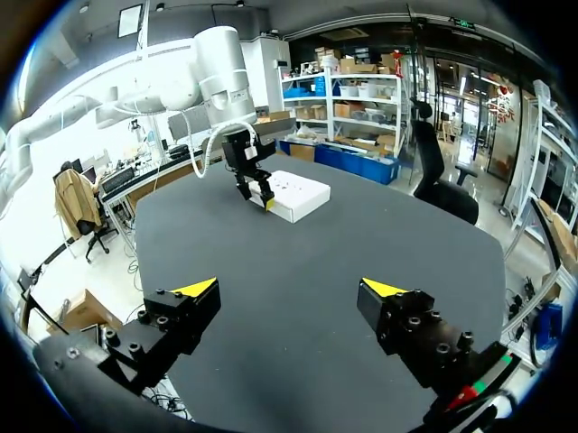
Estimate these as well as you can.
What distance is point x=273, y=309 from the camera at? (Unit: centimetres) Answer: approx. 25.9 cm
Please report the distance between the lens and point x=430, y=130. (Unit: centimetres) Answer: approx. 109.3 cm
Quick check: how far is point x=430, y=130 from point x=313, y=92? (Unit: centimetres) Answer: approx. 247.1 cm
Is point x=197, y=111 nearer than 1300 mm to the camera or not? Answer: no
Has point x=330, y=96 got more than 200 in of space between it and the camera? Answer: no
